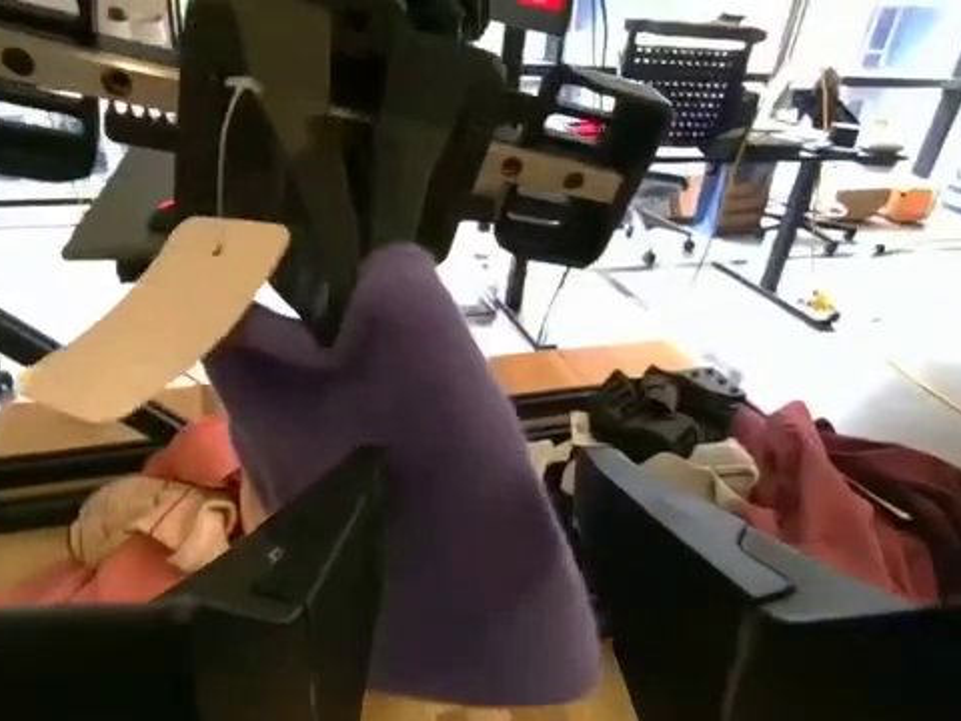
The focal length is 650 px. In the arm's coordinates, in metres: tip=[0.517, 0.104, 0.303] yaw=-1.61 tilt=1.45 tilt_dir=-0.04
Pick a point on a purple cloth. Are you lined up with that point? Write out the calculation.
Purple cloth: pixel (441, 441)
Going straight down, the gripper lands at: (495, 469)
Offset right in the image: about -0.009 m
Offset up in the image: about 0.002 m
Image right, in the arm's axes = (cos(yaw), sin(yaw)) = (cos(-1.61), sin(-1.61)) = (-0.039, -0.999)
Image up, in the arm's axes = (-sin(yaw), cos(yaw)) = (0.999, -0.039)
Move = offset right * image right + offset up * image up = -0.009 * (-0.039, -0.999) + 0.002 * (0.999, -0.039) = (0.002, 0.009) m
Target = tip + move = (0.517, 0.104) + (0.002, 0.009) = (0.519, 0.113) m
Length of the move = sqrt(0.002^2 + 0.009^2) = 0.009 m
Lined up (within 0.02 m)? 0.009 < 0.02, so yes
